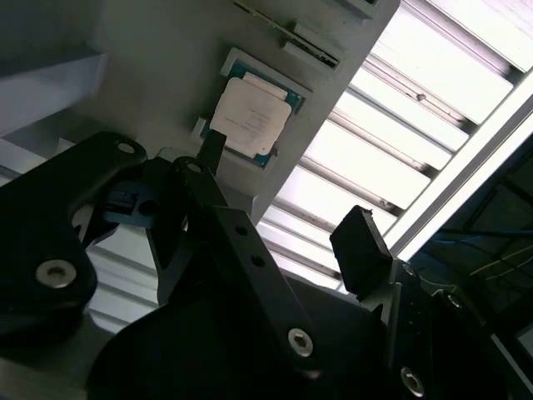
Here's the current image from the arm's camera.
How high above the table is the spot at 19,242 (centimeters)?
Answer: 17.6
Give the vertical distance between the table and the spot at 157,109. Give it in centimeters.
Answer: 0.0
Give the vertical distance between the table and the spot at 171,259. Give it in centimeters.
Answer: 14.5
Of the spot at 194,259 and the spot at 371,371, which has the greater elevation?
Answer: spot at 371,371
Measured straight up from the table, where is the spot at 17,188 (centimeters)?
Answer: 16.1
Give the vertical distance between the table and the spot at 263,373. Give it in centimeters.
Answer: 18.8
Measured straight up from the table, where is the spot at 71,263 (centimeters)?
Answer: 17.7
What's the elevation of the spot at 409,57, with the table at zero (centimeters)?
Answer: 0.0
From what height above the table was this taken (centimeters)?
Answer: 22.3
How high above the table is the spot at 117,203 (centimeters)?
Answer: 14.1
